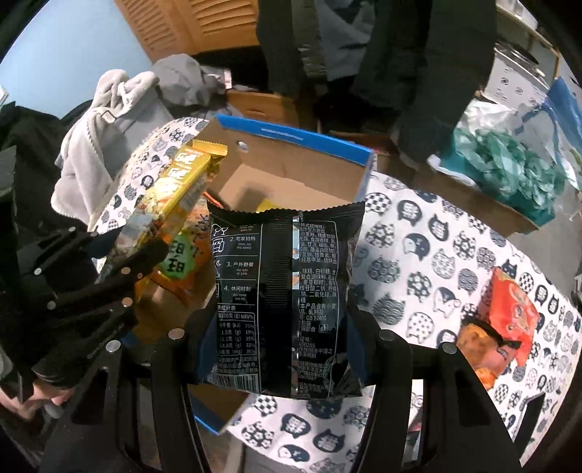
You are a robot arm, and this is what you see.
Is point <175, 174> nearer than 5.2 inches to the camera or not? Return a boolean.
false
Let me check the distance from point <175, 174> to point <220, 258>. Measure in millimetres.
105 millimetres
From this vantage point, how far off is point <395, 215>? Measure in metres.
0.270 metres
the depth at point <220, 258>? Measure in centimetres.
10.6 centimetres
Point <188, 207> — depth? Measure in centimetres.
17.9 centimetres
